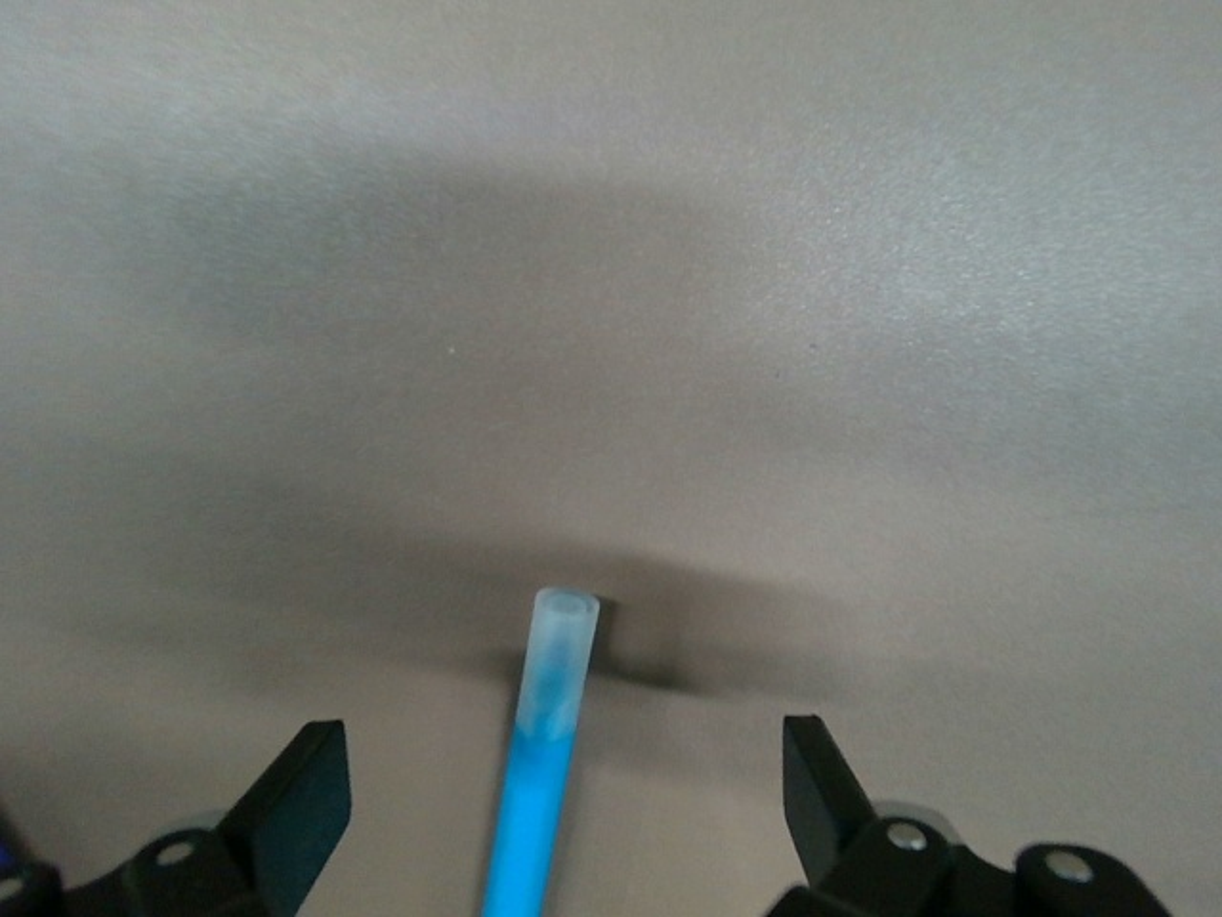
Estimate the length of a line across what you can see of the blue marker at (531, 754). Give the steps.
Real size: about 1.6 cm
Edge pixels: (508, 750), (572, 762)
Size in the image = sqrt((572 - 508)^2 + (762 - 750)^2) = 65 px
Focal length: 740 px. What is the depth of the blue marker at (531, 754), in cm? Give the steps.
Distance from the camera = focal length * real size / size in the image = 740 * 1.6 / 65 = 18.2 cm
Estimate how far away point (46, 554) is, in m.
0.188
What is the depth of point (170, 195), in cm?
16.2
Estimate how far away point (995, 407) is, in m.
0.162
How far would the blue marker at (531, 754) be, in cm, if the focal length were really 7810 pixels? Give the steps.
Distance from the camera = focal length * real size / size in the image = 7810 * 1.6 / 65 = 192.2 cm
